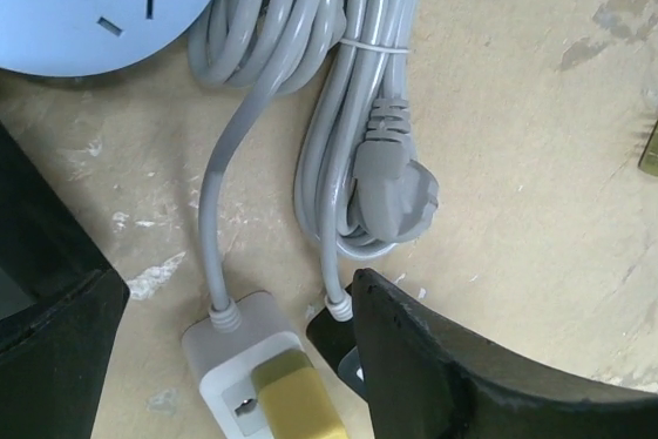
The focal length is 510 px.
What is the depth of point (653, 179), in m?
0.329
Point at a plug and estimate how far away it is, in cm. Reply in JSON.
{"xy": [303, 418], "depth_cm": 19.0}
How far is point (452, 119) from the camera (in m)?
0.247
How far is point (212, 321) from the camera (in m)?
0.225
